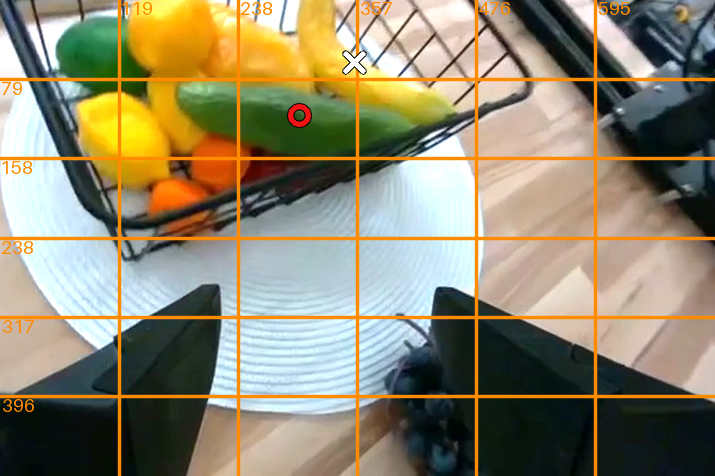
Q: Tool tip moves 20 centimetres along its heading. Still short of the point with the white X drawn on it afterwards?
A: yep
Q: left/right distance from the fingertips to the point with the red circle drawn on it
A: 0.8 centimetres left
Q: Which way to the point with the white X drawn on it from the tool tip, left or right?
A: right
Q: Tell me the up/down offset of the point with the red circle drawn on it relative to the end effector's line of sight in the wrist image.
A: 2.6 centimetres up
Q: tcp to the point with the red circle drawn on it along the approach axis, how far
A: roughly 19.4 centimetres
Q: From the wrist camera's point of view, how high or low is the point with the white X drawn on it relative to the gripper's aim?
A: 6.0 centimetres up
